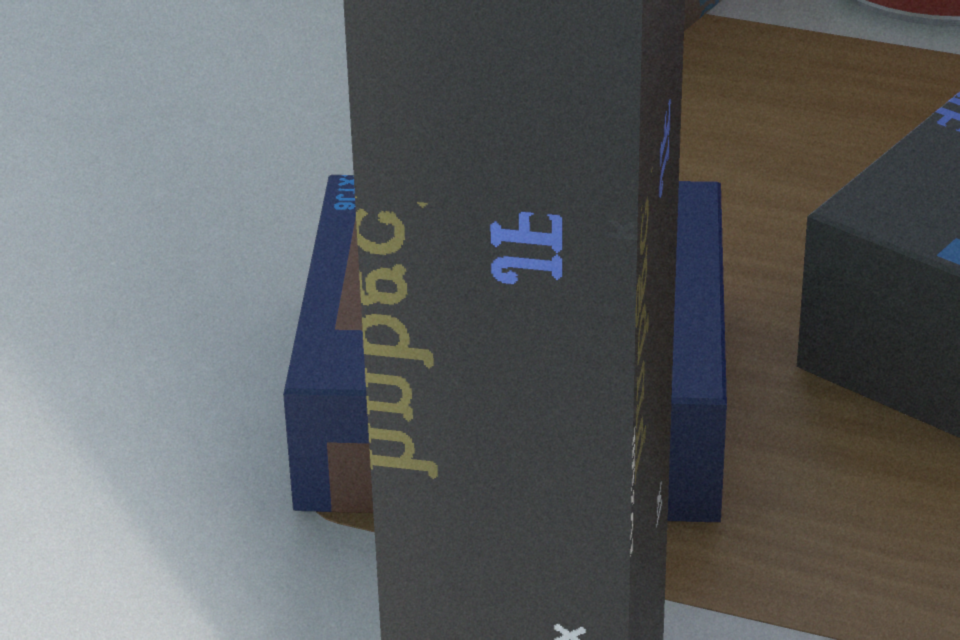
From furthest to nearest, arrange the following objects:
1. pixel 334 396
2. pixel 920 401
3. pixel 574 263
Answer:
pixel 920 401, pixel 334 396, pixel 574 263

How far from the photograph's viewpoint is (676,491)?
449mm

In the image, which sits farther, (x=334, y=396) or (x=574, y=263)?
(x=334, y=396)

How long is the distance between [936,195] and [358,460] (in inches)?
4.81

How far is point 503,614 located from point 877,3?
0.952 feet

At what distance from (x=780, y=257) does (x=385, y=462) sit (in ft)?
0.660

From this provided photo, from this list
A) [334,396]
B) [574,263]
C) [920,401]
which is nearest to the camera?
[574,263]

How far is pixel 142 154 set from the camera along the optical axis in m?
0.561

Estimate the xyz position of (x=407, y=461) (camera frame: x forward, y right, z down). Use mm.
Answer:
(338, -10, 19)

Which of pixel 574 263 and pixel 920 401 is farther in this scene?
pixel 920 401

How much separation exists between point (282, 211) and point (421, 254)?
0.227 metres

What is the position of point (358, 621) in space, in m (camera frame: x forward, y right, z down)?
(0.435, -0.021, 0.053)

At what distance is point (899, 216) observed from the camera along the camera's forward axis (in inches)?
18.39

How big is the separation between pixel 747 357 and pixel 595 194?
193mm

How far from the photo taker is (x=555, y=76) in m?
0.298

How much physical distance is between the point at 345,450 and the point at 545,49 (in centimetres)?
16.6

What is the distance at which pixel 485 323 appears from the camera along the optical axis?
0.322 m

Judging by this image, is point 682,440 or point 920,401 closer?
point 682,440

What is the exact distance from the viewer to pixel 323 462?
451mm

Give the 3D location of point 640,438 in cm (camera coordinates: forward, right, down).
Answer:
(33.8, 2.2, 1.6)

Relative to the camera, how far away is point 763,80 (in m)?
0.581

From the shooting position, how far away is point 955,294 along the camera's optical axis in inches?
17.91

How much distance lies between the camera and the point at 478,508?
13.42 inches
